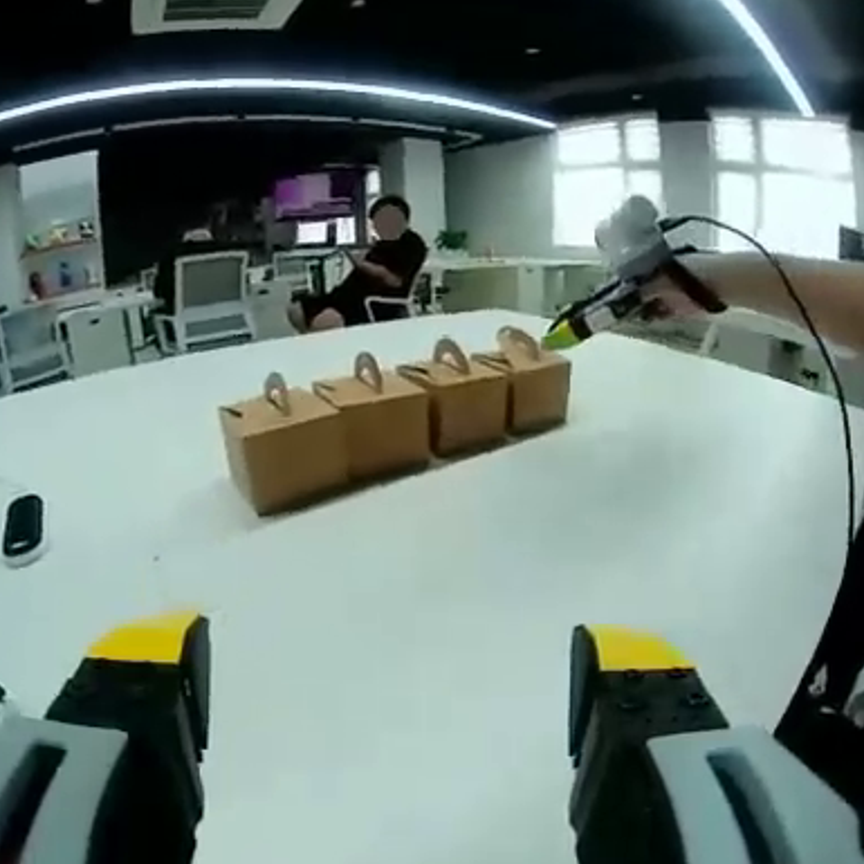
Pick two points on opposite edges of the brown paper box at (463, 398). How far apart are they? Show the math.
True size ≈ 12.9 cm
Edges: (438, 343), (485, 445)
Apparent size = √((485 − 438)² + (445 − 343)²) = 112 px
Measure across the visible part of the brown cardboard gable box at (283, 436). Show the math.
True size ≈ 12.3 cm
Edges: (267, 379), (302, 502)
Apparent size = √((302 − 267)² + (502 − 379)²) = 128 px
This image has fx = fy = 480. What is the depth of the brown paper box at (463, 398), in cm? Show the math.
Distance = focal length × true size / apparent size = 480 × 12.9 / 112 = 55.3 cm
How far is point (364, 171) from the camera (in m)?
5.939
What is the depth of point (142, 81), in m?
2.652
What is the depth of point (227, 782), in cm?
17.7
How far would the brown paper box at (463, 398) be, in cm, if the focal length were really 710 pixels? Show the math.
Distance = focal length × true size / apparent size = 710 × 12.9 / 112 = 81.8 cm
